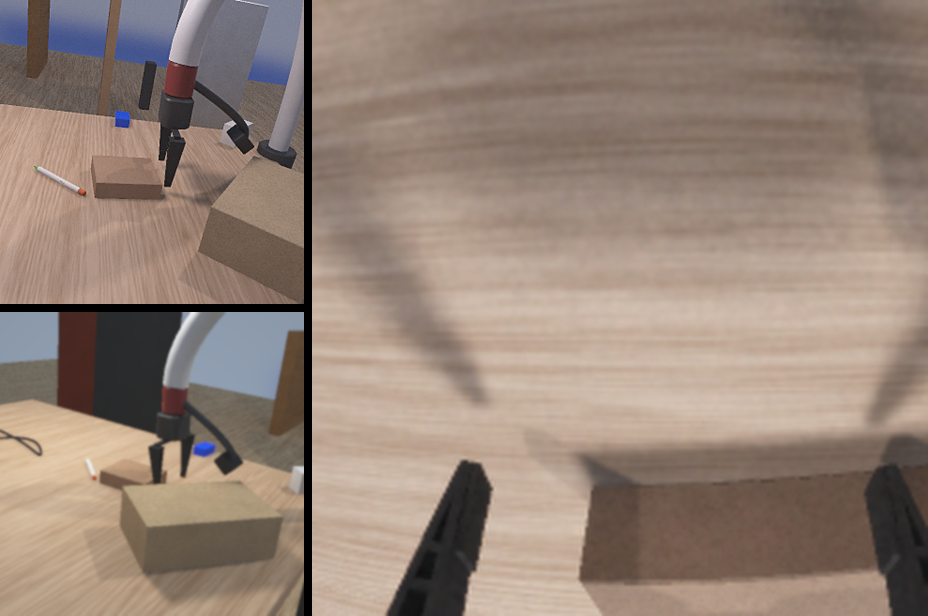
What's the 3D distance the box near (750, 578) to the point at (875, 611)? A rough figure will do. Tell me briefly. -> About 4 cm, straight-line.
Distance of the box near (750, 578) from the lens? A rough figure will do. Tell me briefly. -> About 13 cm.
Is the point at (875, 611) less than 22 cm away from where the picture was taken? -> yes
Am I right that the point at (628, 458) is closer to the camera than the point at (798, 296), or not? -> no
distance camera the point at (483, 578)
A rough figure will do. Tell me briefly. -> Depth: 21 cm.
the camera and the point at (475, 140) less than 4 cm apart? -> no
